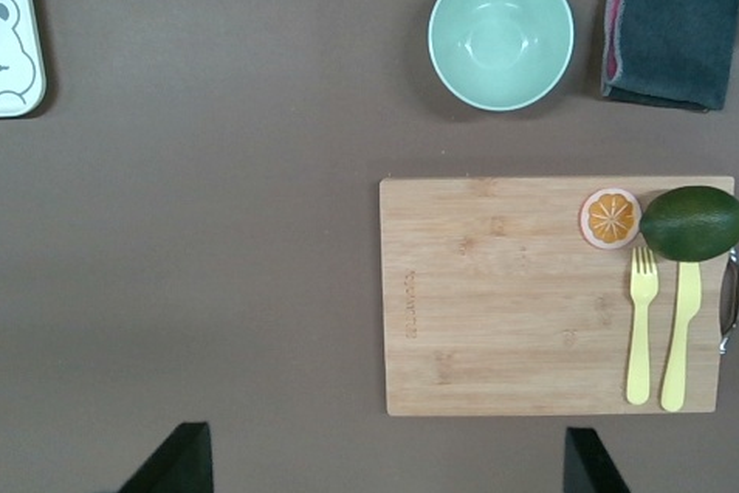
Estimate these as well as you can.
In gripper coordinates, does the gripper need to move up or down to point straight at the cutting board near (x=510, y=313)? Down
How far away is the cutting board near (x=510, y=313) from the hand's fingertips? Approximately 424 mm
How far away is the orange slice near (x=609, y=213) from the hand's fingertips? Approximately 431 mm
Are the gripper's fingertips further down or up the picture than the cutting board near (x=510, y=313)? Down
